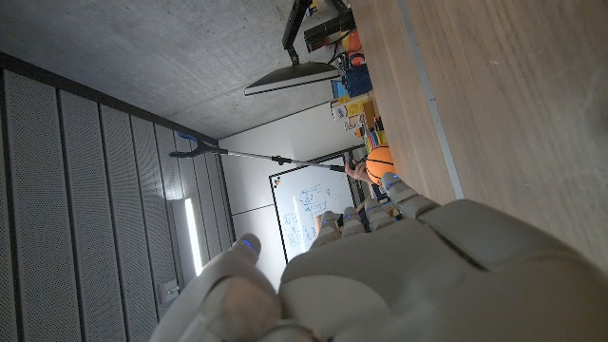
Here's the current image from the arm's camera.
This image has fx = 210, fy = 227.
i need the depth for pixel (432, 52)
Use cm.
Roughly 22.3 centimetres.

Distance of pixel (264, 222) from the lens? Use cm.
Somewhere near 235.4 centimetres.

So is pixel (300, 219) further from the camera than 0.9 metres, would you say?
yes

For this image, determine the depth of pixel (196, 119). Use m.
Depth: 2.012 metres.

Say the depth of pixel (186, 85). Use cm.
Somewhere near 152.3 centimetres.

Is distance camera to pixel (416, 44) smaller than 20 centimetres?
no

